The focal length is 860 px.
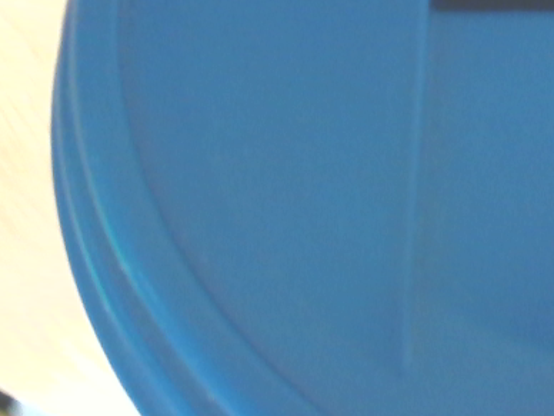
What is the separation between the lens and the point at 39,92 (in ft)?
1.127

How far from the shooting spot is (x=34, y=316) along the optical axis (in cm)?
39.7

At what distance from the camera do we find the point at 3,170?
1.172 feet

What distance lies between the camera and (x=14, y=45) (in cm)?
33.4

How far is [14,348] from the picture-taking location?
1.341 feet

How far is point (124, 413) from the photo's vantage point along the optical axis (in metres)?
0.432

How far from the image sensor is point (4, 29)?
1.085 feet
